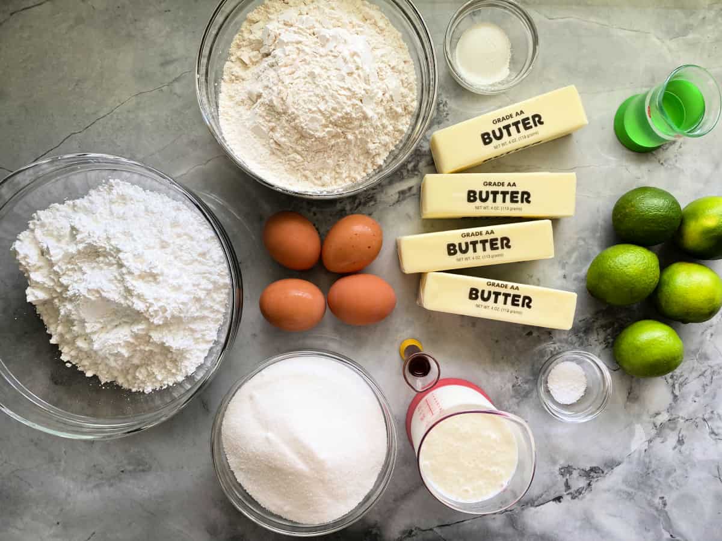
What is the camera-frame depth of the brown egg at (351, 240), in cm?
36.5
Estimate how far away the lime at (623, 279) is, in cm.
37.3
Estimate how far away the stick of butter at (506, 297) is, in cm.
38.4
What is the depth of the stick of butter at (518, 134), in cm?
38.5
